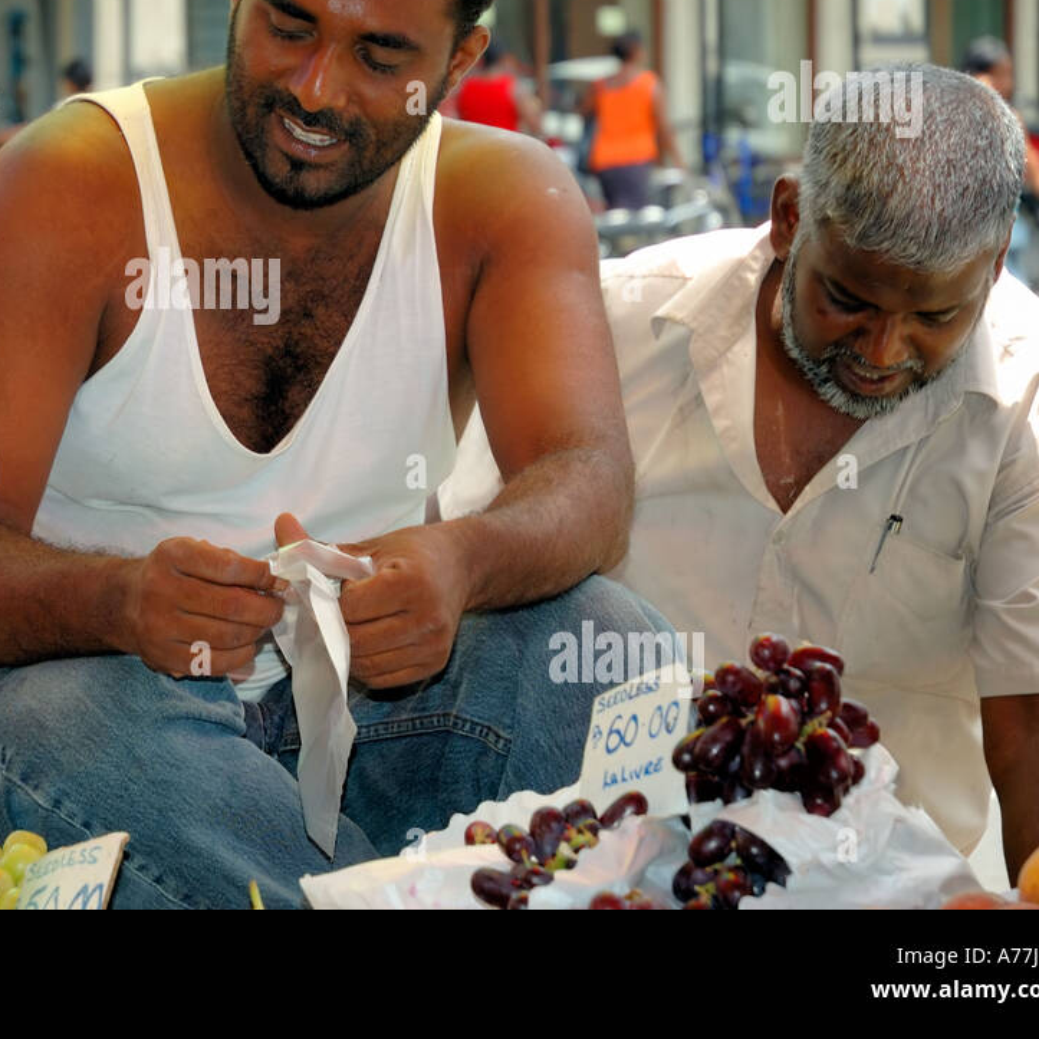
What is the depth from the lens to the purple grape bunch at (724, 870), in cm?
176.4
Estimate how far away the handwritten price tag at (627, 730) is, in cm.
190.8
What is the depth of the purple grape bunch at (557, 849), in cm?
185.2
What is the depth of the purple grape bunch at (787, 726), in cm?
181.1
